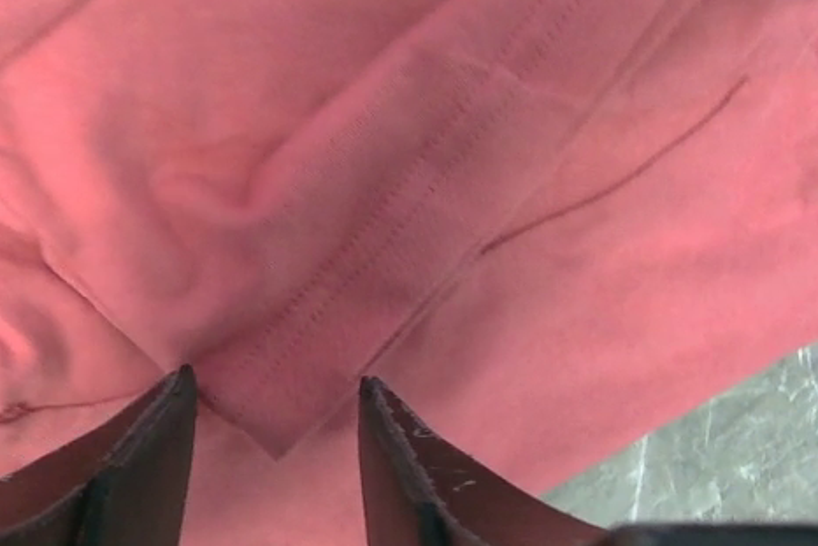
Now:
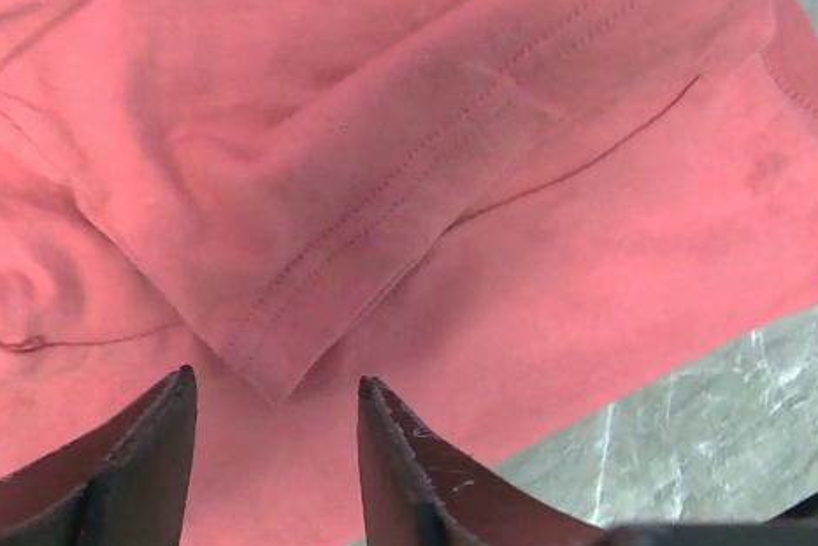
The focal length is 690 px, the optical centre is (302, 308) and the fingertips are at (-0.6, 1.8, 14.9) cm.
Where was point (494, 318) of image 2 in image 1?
[520, 354]
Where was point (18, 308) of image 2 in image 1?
out of view
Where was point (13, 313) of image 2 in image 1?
out of view
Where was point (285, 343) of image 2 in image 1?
[289, 391]
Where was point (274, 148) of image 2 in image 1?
[267, 180]
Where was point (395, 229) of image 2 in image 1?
[405, 254]
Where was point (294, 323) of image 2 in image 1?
[297, 369]
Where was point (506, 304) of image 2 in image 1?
[533, 339]
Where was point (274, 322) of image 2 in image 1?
[275, 368]
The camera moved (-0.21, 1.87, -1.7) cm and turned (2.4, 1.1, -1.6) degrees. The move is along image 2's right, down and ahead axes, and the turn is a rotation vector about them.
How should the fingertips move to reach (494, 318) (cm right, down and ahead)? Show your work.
Match in image 1: (520, 354)
Lens distortion: small
With the camera's turn undone = (520, 354) rotated by (-2.4, -1.1, 1.6) degrees = (505, 389)
Shift in y = 389 - 318 = 71 px
Pixels from centre = 389 - 308 = 81 px
Depth = (focal length · move down - pixels from centre · move ahead) / shift = (690 · 1.87 - 81 · (-1.7)) / 71 = (1290.3 - (-137.7)) / 71 = 1428 / 71 = 20.1 cm
Right of the camera = (x - centre x) · depth / focal length = (494 - 302) · 20.1 / 690 = 5.6 cm
Down from the camera = (y - centre y) · depth / focal length = (318 - 308) · 20.1 / 690 = 0.3 cm
From the fingertips = (right, down, depth) - fingertips = (5.6, 0.3, 20.1) - (-0.6, 1.8, 14.9) = (6.2, -1.5, 5.2) cm
If I closed now, would that point be between the fingertips? no
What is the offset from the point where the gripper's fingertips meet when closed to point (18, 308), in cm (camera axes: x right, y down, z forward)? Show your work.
Match in image 1: out of view, so can't triangulate
Depth by eye ≈ 15.9 cm
Right of the camera = (x - centre x) · depth / focal length = (18 - 302) · 15.9 / 690 = -6.5 cm
Down from the camera = (y - centre y) · depth / focal length = (308 - 308) · 15.9 / 690 = 0.0 cm
From the fingertips = (right, down, depth) - fingertips = (-6.5, 0.0, 15.9) - (-0.6, 1.8, 14.9) = (-5.9, -1.8, 1.0) cm
If I closed now, would that point be between the fingertips? no
